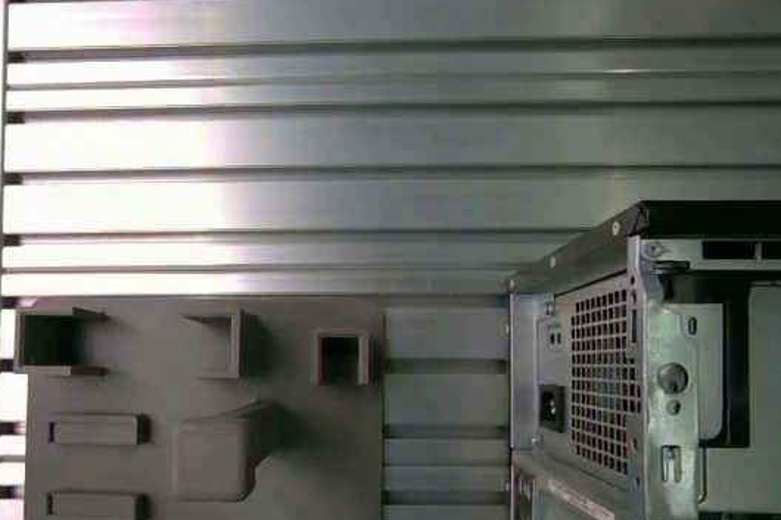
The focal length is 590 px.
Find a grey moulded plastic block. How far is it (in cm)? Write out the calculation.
Location: (221, 448)
Endpoints: (226, 413), (226, 501)
Size in pixels = 501 − 413 = 88 px
Real size ≈ 3.2 cm
Distance from the camera = focal length × real size / size in pixels = 590 × 3.2 / 88 = 21.5 cm
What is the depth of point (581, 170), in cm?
35.5
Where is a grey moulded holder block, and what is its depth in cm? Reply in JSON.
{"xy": [339, 349], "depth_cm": 33.7}
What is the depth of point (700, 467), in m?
0.193
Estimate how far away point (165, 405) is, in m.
0.356
